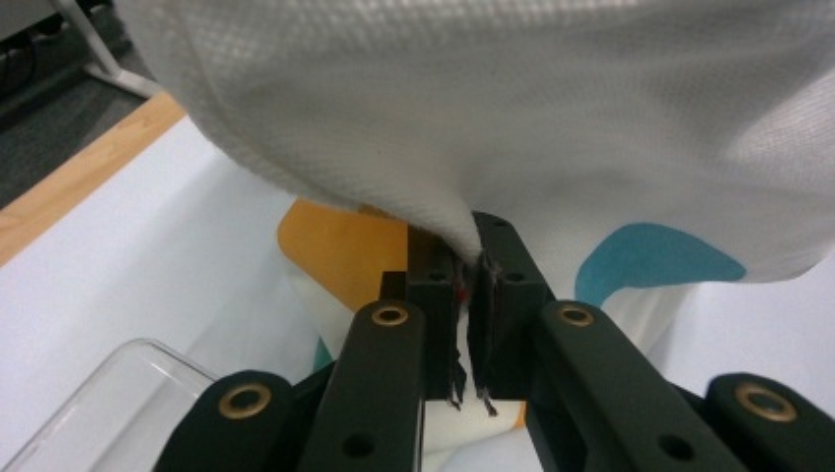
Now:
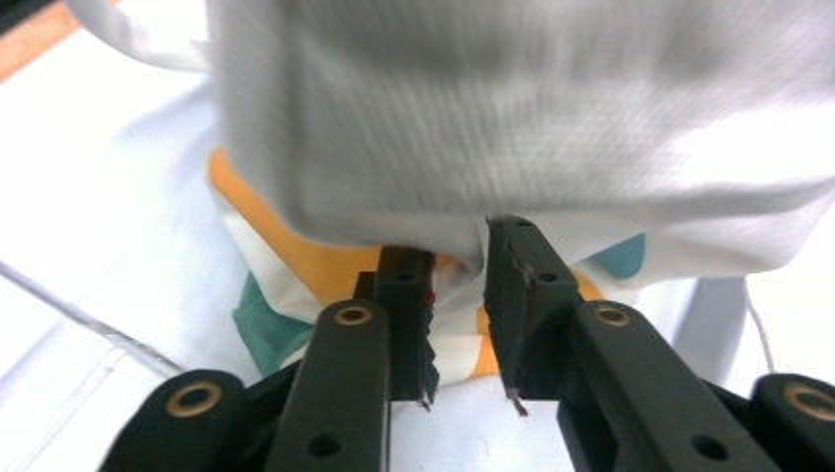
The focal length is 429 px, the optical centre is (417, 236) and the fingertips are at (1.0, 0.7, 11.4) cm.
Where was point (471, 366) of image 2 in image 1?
[512, 422]
